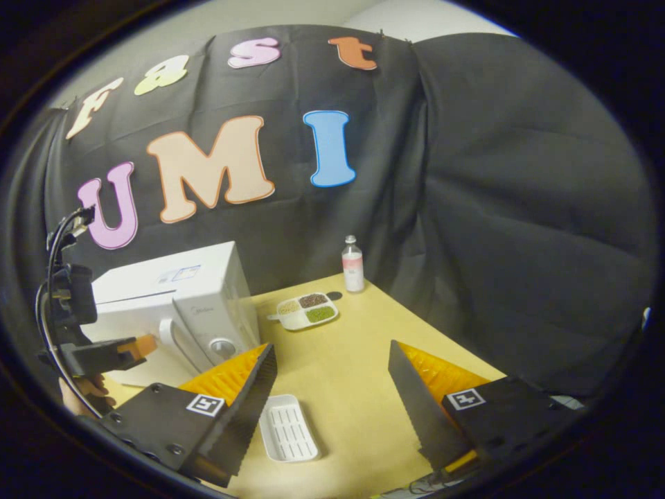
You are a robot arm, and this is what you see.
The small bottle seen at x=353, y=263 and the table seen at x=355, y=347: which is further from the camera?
the small bottle
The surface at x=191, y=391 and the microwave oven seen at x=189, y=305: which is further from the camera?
the microwave oven seen at x=189, y=305
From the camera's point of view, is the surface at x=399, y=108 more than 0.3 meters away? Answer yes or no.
yes
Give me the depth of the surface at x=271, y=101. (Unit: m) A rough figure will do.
0.51 meters
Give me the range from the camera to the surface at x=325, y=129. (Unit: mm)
599 millimeters
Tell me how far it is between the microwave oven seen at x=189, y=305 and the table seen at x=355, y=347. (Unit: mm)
338 millimeters
